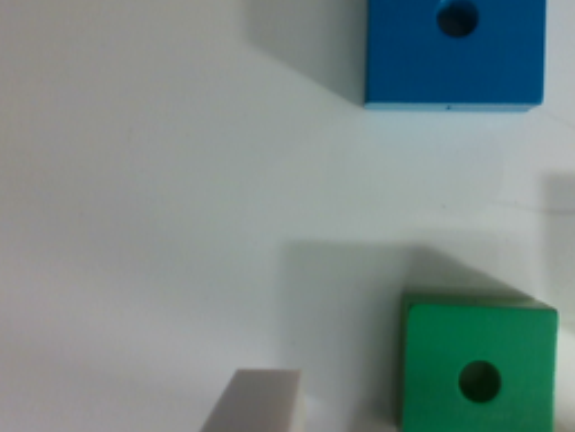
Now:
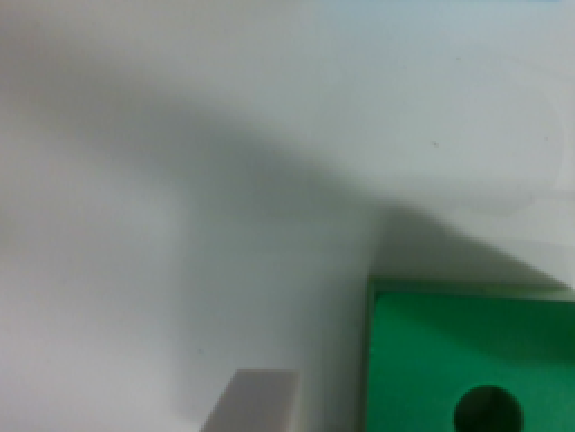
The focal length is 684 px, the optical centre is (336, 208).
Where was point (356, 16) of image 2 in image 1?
[391, 125]
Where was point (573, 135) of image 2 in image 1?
[533, 199]
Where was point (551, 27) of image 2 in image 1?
[517, 131]
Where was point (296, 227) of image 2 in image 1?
[354, 261]
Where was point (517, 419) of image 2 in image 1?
[498, 380]
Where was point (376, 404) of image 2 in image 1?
[411, 372]
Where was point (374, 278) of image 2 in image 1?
[406, 294]
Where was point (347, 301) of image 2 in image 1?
[388, 309]
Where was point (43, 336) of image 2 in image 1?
[192, 335]
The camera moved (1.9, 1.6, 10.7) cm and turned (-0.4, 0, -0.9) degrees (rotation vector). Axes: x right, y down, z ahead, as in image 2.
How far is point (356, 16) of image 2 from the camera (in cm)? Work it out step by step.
In image 1: (391, 125)
Lens distortion: small
With the camera's turn undone = (391, 125) rotated by (0.4, 0, 0.9) degrees = (392, 121)
Shift in y = 121 - 16 = 105 px
Pixels from centre = 121 - 208 = -87 px
Depth = (focal length * move down - pixels from centre * move ahead) / shift = (684 * 1.6 - (-87) * 10.7) / 105 = (1094.4 - (-930.9)) / 105 = 2025.3 / 105 = 19.3 cm
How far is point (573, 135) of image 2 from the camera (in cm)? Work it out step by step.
In image 1: (533, 199)
Lens distortion: small
With the camera's turn undone = (533, 199) rotated by (0.4, 0, 0.9) degrees = (533, 197)
Shift in y = 197 - 135 = 62 px
Pixels from centre = 197 - 208 = -11 px
Depth = (focal length * move down - pixels from centre * move ahead) / shift = (684 * 1.6 - (-11) * 10.7) / 62 = (1094.4 - (-117.7)) / 62 = 1212.1 / 62 = 19.5 cm
